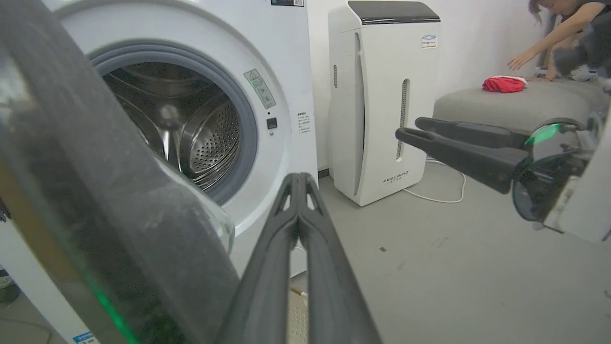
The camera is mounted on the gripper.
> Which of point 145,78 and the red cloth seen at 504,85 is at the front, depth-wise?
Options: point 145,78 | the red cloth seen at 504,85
point 145,78
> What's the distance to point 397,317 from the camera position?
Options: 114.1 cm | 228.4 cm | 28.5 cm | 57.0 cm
57.0 cm
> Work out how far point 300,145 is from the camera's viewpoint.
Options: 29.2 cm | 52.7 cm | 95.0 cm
52.7 cm
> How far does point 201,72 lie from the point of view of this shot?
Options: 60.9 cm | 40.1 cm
40.1 cm
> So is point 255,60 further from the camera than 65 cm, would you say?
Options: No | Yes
No
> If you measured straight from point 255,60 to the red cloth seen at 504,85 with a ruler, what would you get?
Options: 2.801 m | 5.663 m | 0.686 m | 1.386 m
1.386 m
